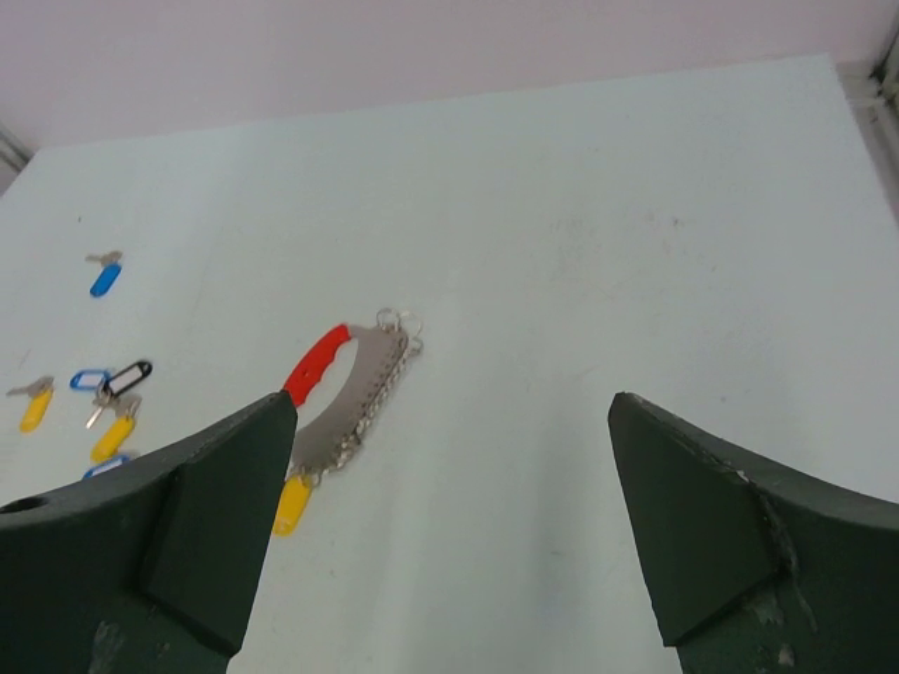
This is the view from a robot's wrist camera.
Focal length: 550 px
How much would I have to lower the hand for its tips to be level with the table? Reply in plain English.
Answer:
The drop is 263 millimeters.
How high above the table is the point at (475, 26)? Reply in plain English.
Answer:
It's 78 millimeters up.
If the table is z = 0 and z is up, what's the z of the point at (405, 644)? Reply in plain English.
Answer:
It's 0 millimeters up.
